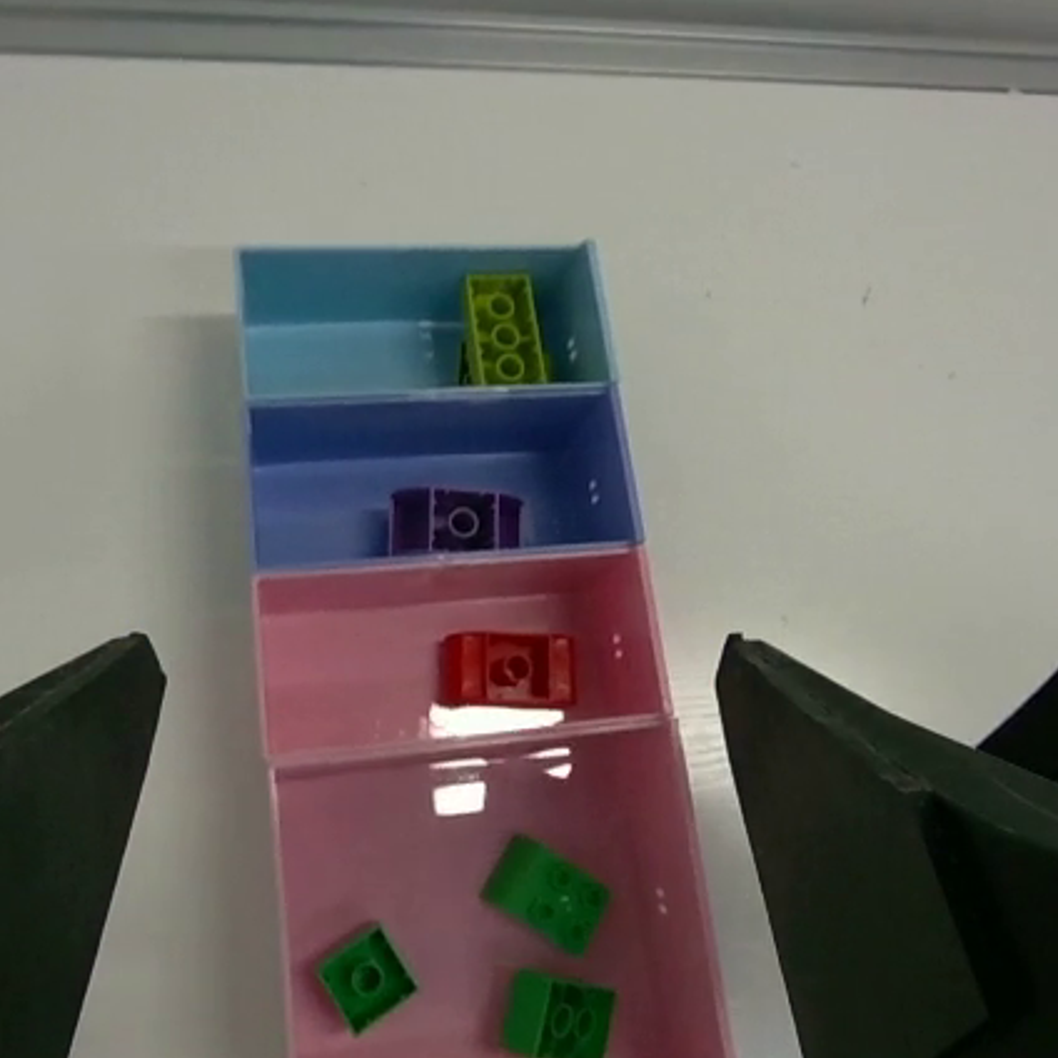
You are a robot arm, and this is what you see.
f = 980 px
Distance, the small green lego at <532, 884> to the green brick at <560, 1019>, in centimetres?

5.5 centimetres

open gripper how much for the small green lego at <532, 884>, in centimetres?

3.0 centimetres

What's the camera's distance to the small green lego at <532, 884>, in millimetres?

422 millimetres

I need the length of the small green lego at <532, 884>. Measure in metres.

0.049 metres

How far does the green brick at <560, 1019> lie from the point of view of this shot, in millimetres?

409 millimetres

